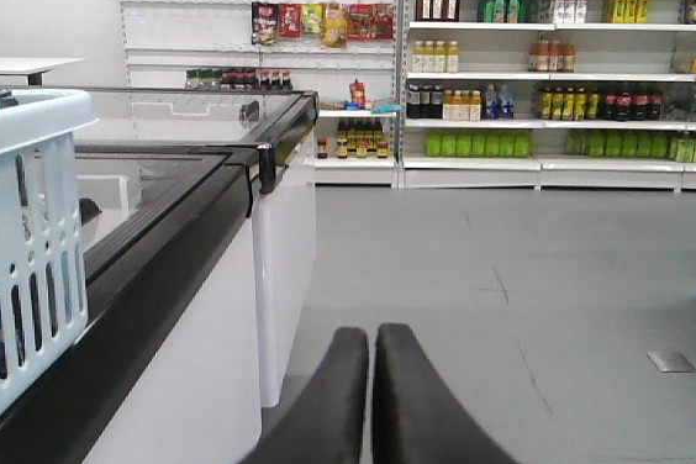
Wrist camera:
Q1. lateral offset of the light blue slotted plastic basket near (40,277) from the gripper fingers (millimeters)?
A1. Roughly 177 mm to the left for the light blue slotted plastic basket near (40,277).

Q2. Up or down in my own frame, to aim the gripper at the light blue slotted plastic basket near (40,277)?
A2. In the gripper frame, pointing straight at the light blue slotted plastic basket near (40,277) requires the gripper to move down.

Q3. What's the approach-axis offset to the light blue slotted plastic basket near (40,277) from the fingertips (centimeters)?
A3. It's 19.7 cm.

